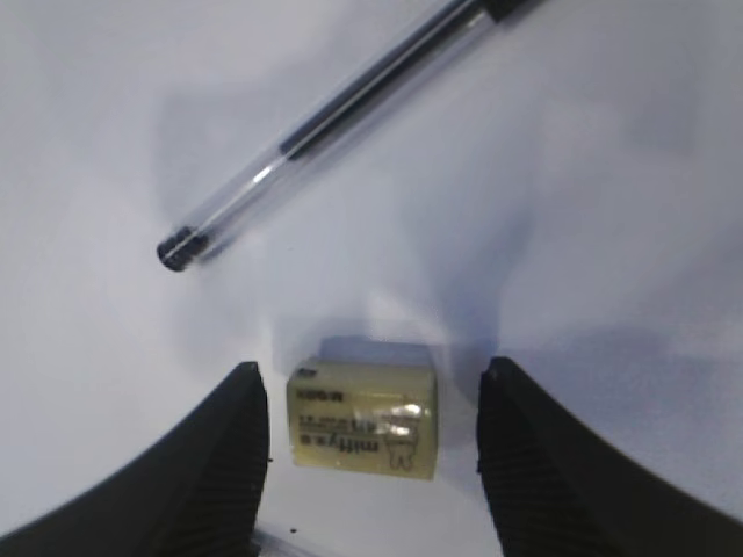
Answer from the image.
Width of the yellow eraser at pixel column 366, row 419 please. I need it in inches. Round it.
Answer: about 1 in
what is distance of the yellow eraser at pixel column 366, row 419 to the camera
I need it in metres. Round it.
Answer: about 0.12 m
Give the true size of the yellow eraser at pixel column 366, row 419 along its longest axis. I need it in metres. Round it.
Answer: about 0.03 m
